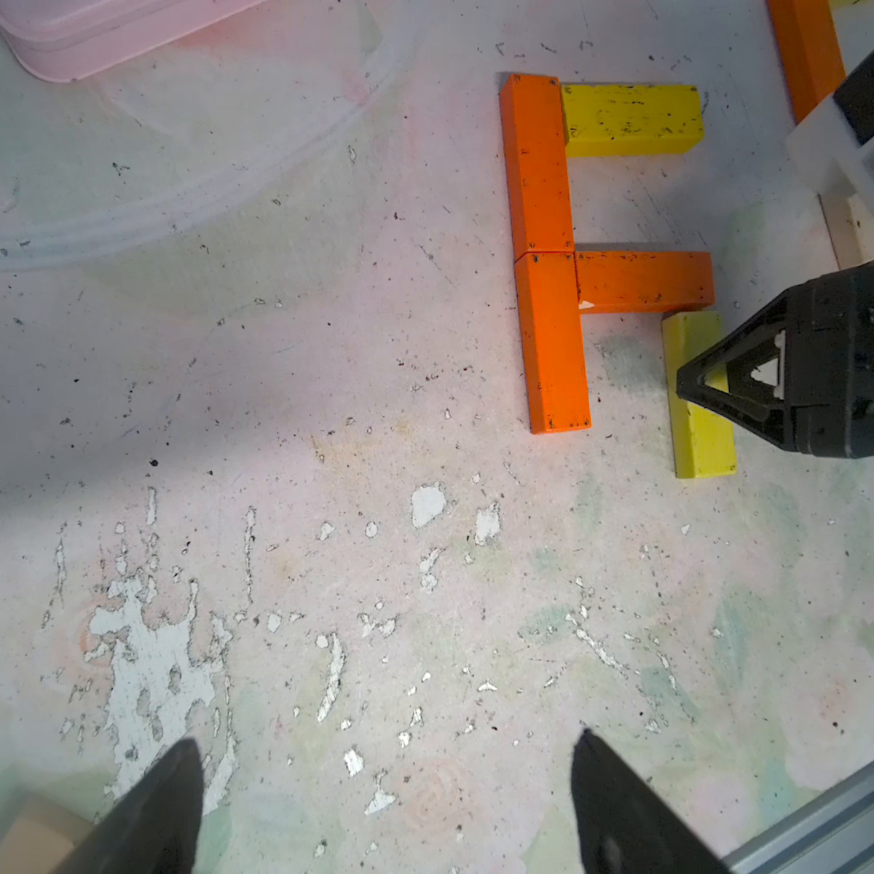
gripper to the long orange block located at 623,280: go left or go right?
right

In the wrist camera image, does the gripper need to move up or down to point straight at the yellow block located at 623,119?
up

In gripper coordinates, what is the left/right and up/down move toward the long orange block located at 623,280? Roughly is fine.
right: 13 cm, up: 5 cm

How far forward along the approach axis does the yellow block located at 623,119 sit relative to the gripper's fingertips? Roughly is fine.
26 cm

